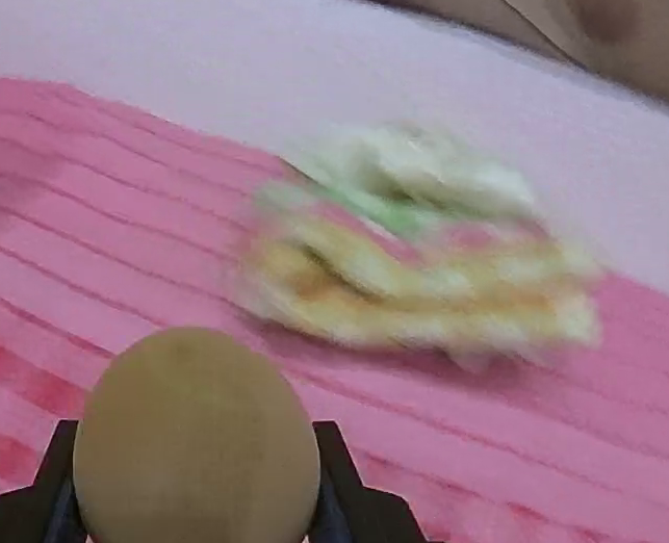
> What is the distance between the camera and point 444,267 in cm? Leave out the unit.
21.0
> Which one is farther, camera-wise: point 95,221 or point 23,415?
point 95,221
> Between point 195,125 and point 96,25, what's the distance in cm? Leave out the unit.
13.1
